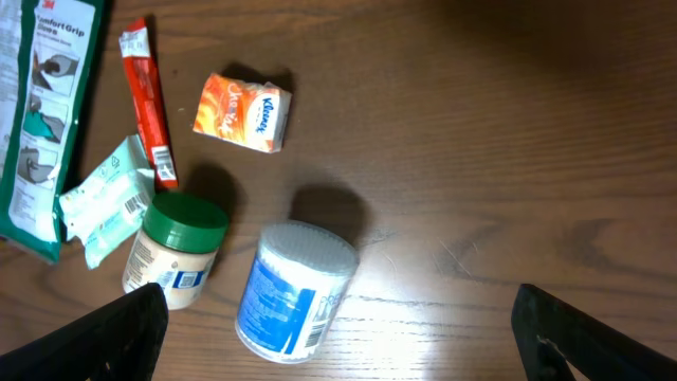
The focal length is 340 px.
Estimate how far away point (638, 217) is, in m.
0.250
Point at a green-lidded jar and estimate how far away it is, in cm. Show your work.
Pixel: (182, 232)
Edge pixels: (137, 235), (212, 264)
Size in pixels = √((212 - 137)² + (264 - 235)²) = 80 px
True size ≈ 6.3 cm
Distance from the camera = focal length · true size / size in pixels = 340 · 6.3 / 80 = 26.8 cm
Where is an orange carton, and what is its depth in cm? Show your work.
Pixel: (243, 109)
Edge pixels: (200, 100), (285, 122)
Size in pixels = √((285 - 200)² + (122 - 100)²) = 88 px
True size ≈ 7.3 cm
Distance from the camera = focal length · true size / size in pixels = 340 · 7.3 / 88 = 28.2 cm
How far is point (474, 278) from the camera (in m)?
0.282
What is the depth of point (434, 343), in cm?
29.6
